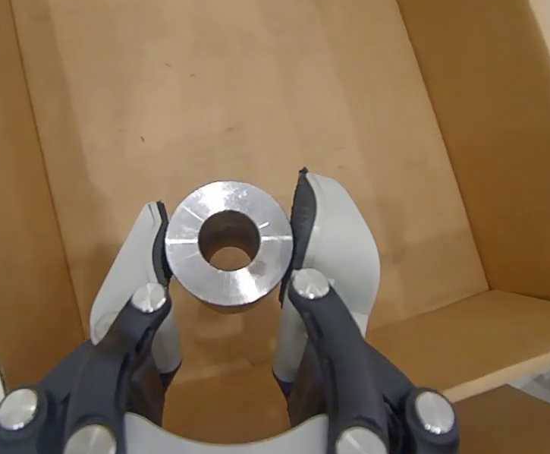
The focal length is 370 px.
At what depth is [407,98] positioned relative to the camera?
188 millimetres

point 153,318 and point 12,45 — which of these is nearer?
point 153,318

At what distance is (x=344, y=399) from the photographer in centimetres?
6.9

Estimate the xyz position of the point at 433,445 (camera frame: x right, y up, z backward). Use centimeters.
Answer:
(2.8, -3.9, -6.8)

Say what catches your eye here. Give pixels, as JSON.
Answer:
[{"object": "metal bushing", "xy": [259, 269]}]

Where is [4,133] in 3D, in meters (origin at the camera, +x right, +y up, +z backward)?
(-0.114, 0.039, -0.139)

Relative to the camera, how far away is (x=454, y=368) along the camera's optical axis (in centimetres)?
13.3

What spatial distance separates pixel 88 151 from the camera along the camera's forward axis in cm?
16.8

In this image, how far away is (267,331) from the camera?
0.177 meters

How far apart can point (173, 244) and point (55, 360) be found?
0.271 ft

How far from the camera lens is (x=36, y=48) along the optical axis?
0.541ft

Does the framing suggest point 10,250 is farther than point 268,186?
No

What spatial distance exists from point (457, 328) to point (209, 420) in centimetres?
11.0

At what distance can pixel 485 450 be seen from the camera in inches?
5.65

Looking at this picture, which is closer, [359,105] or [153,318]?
[153,318]

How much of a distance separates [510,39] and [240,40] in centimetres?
11.9

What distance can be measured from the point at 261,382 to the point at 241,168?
0.325ft

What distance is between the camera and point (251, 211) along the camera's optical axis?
0.363 feet
